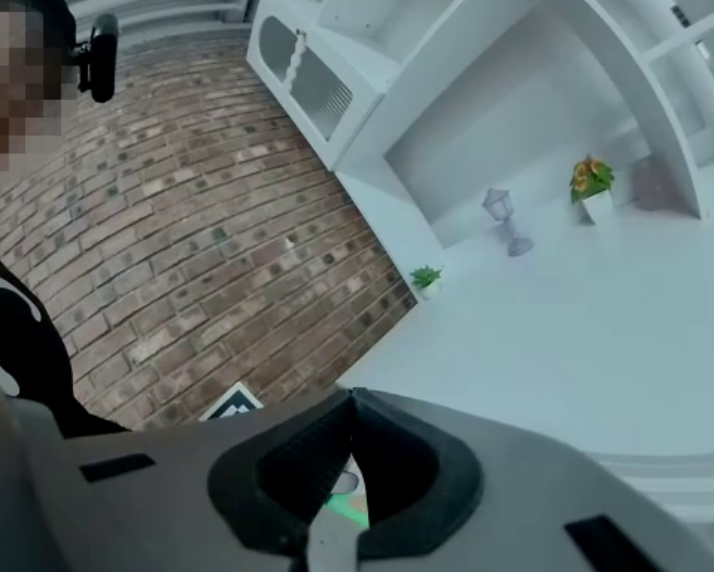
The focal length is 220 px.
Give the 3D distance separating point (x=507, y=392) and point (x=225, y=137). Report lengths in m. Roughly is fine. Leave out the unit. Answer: 1.00
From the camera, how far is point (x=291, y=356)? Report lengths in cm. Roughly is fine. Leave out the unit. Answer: 61
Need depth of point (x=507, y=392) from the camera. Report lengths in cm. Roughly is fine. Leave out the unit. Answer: 23
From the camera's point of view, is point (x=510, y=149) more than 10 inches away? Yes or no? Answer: yes
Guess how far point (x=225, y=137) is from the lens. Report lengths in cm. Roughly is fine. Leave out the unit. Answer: 64
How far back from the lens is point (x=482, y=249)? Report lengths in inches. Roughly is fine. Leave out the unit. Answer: 26
